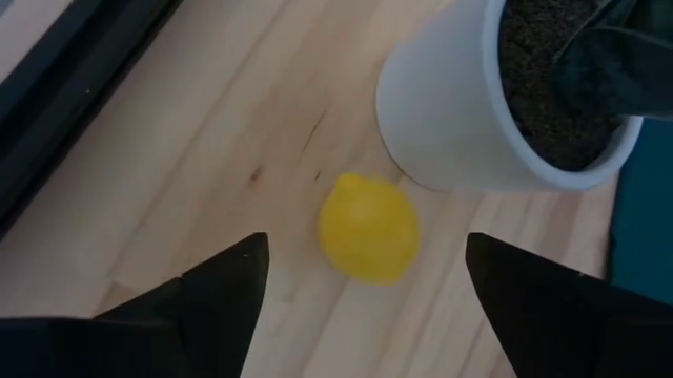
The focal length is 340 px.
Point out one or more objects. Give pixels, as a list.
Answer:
- yellow toy lemon [367,228]

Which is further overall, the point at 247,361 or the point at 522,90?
the point at 247,361

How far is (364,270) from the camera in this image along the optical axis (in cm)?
15.2

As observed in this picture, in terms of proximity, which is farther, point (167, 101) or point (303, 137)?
point (303, 137)

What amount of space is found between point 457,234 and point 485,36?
119 mm

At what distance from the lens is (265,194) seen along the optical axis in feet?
0.51

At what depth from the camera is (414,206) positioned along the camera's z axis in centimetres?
18.8

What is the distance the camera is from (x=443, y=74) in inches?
5.05

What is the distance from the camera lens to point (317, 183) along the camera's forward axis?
165 mm

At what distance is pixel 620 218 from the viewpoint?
0.26 metres

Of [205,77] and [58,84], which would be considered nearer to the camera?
[58,84]

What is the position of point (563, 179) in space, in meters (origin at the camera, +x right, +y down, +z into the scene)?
(0.082, -0.005, 0.124)

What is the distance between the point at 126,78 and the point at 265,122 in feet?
0.19

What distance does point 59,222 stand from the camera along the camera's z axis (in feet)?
0.41

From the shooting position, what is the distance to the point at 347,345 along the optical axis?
0.17 m

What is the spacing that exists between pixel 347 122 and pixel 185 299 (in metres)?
0.13

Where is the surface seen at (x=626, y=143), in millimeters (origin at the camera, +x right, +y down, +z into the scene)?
(119, -20, 140)

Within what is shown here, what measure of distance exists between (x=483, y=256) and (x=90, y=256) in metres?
0.14
